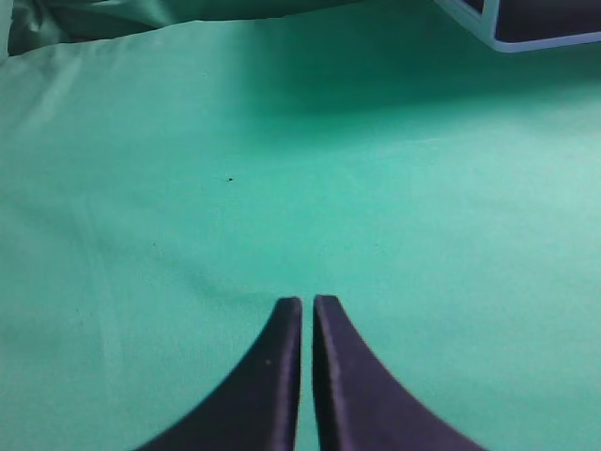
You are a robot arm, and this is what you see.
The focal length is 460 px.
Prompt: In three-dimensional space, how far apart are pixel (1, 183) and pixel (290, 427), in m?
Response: 0.442m

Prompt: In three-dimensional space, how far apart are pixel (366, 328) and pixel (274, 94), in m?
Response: 0.309m

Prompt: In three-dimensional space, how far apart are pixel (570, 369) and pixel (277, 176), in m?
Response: 0.241m

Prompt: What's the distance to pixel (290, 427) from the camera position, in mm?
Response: 65mm

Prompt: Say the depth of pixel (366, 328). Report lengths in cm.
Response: 26.6cm

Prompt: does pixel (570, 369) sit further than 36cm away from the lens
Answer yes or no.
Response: no

